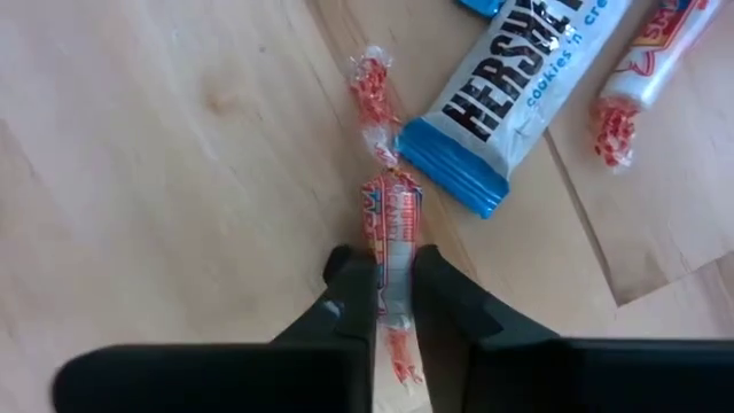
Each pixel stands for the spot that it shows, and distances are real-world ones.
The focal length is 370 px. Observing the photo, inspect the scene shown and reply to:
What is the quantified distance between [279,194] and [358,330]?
5.3 cm

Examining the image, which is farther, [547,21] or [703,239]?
[703,239]

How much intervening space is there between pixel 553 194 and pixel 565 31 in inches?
1.68

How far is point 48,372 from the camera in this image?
0.355 feet

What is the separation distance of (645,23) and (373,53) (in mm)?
69

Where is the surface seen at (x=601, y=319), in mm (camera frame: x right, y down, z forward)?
(71, 35, 111)

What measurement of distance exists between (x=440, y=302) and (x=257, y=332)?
59 mm

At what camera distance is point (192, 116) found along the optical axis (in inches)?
3.94

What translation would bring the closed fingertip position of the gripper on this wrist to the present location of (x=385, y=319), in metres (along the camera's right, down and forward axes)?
(-0.005, 0.013, -0.008)

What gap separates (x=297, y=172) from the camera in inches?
4.06

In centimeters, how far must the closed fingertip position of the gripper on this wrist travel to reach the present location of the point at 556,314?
4.9

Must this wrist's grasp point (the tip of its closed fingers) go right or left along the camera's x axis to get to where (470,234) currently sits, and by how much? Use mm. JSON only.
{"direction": "right", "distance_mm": 19}

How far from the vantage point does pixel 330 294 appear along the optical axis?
0.246ft

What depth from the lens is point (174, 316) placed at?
4.22 inches

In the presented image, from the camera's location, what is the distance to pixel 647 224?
108 mm

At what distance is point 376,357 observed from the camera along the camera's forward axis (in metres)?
0.111

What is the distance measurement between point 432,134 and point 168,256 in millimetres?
80

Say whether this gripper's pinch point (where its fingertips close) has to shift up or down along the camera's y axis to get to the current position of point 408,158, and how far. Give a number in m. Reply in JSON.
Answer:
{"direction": "up", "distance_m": 0.030}

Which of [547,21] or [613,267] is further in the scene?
[613,267]

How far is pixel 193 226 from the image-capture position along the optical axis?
10.4 cm

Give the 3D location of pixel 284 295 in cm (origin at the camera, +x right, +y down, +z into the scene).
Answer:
(-2.3, 2.6, 10.7)

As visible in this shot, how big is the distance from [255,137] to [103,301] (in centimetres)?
6.4

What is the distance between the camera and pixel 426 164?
9.9cm

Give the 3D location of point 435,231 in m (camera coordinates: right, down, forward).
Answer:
(0.020, 0.008, 0.106)
